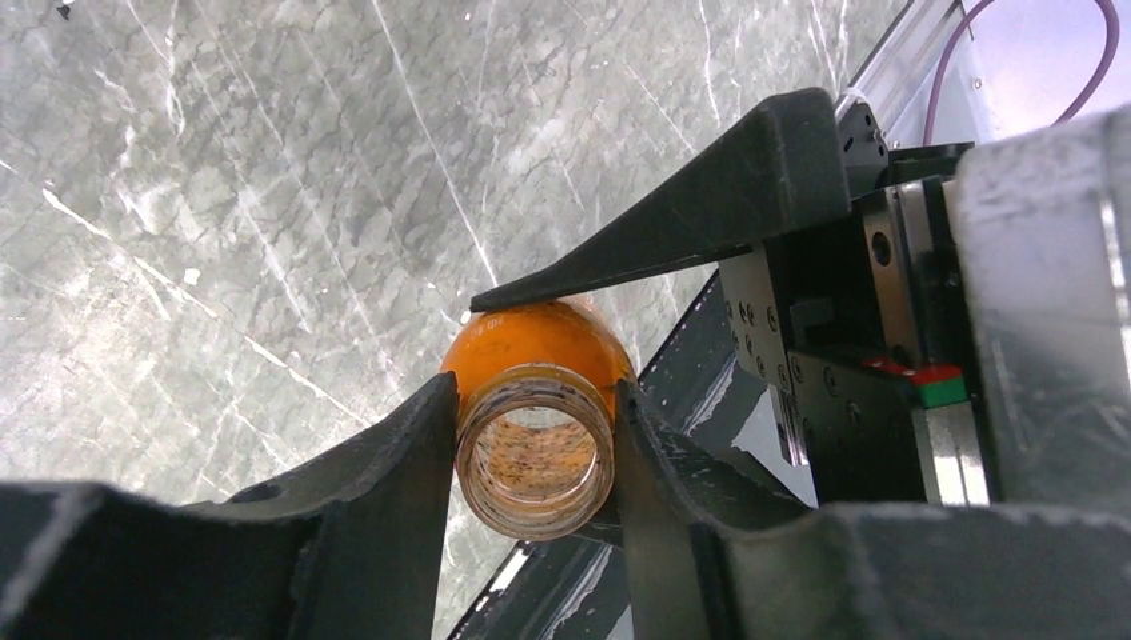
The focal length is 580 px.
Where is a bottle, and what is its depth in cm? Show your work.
Pixel: (535, 359)
Edges: (529, 306), (561, 537)
Size in the image = √((561 − 529)² + (537 − 306)²) = 233 px
Real size ≈ 6.3 cm
Depth = focal length × real size ÷ size in the image = 580 × 6.3 ÷ 233 = 15.7 cm
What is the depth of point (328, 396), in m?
0.315
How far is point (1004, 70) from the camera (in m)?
0.601
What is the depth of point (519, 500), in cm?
14.2
